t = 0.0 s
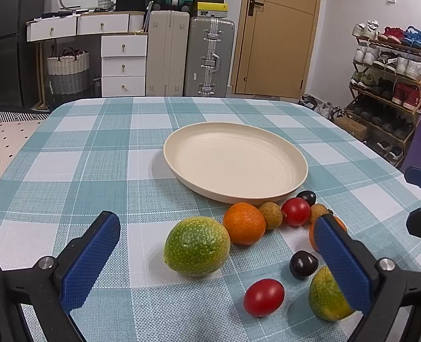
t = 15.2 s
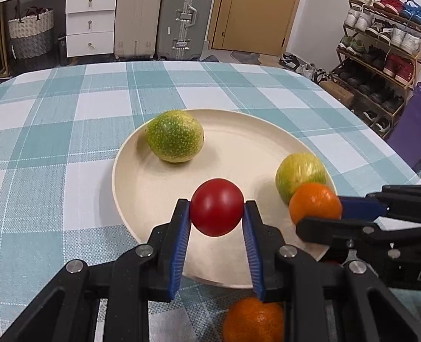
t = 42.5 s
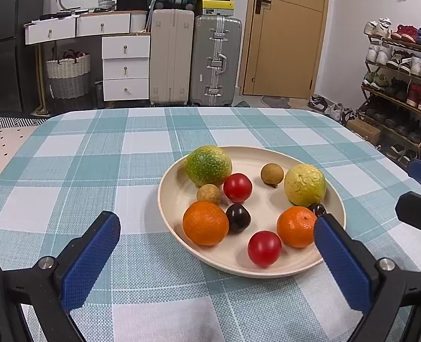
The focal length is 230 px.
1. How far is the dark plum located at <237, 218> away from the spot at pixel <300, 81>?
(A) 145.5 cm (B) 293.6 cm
B
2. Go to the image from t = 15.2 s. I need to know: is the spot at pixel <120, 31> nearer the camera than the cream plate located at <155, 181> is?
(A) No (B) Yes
A
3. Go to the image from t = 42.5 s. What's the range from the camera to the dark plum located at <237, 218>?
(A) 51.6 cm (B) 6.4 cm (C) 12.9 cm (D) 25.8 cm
D
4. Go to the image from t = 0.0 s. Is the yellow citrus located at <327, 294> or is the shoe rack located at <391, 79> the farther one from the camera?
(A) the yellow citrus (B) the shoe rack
B
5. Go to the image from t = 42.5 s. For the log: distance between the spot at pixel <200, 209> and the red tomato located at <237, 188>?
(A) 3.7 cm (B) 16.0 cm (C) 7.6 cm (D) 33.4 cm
C
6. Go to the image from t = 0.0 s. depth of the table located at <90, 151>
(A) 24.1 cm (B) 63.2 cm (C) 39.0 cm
C
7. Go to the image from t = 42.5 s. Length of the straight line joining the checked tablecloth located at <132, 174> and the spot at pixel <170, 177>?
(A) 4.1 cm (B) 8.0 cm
B
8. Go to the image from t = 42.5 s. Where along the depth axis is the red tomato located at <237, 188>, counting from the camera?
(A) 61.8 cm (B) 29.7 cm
B
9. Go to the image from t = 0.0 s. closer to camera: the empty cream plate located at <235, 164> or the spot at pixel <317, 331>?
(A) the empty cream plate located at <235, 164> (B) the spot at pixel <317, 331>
B
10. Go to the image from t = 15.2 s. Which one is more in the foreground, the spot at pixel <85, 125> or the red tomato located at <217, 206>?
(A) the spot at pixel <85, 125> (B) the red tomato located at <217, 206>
B
